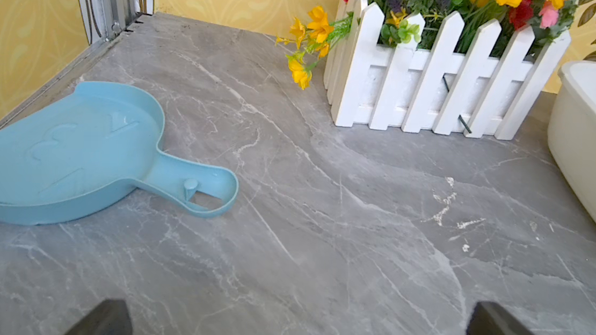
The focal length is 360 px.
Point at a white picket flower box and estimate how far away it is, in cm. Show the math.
Location: (406, 88)
Endpoints: (430, 129), (456, 12)
Span in pixels = √((456 - 430)² + (129 - 12)²) = 120 px
Physical span ≈ 11.9 cm
Distance from the camera = focal length × physical span / span in pixels = 360 × 11.9 / 120 = 35.7 cm
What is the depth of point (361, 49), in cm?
31.6
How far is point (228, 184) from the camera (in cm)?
24.0
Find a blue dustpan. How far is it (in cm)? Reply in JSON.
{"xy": [48, 170], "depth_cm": 26.4}
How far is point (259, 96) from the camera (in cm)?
38.4
